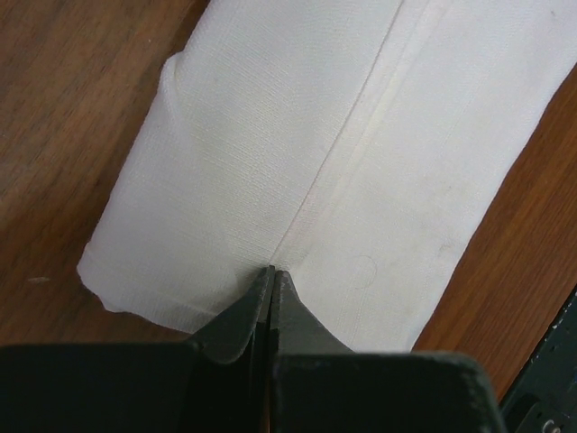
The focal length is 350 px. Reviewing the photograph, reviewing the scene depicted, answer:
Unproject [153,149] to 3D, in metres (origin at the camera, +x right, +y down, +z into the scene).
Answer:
(-0.047, -0.024, 0.117)

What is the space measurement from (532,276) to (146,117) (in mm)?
253

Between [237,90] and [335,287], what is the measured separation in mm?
94

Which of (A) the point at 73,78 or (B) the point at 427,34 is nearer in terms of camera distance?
(A) the point at 73,78

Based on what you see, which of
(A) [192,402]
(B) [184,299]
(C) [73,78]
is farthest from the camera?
(B) [184,299]

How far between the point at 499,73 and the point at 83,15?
17.2 centimetres

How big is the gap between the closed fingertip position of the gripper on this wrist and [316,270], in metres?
0.020

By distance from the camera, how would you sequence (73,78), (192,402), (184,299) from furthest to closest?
1. (184,299)
2. (73,78)
3. (192,402)

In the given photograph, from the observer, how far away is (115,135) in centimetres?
12.1

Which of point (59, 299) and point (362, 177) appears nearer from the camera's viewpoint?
point (59, 299)

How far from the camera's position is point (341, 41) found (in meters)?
0.132

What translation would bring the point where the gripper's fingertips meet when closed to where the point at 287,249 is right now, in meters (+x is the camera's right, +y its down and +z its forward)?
(0.005, -0.012, -0.001)

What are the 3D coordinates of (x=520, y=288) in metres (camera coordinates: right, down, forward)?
(0.152, 0.046, 0.234)

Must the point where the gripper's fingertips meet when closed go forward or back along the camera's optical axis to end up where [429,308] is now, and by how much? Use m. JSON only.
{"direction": "forward", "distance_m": 0.036}

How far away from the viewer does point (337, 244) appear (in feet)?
0.516

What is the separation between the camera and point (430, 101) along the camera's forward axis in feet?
0.512

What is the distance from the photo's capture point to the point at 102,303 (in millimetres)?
133

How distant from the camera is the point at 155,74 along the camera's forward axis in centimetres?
12.1

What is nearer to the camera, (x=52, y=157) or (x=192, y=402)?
(x=192, y=402)

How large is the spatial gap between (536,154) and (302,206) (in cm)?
15.8

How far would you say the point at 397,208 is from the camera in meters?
0.162

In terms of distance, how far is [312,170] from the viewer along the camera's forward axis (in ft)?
0.465

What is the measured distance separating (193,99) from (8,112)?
0.184 ft

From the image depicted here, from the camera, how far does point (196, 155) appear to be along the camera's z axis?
12.4 centimetres

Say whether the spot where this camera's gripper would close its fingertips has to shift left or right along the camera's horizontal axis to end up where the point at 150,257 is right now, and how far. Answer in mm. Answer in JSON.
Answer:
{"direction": "left", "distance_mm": 43}

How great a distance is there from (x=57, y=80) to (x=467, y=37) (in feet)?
0.535

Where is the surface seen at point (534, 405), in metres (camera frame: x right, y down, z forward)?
(0.177, 0.137, 0.257)
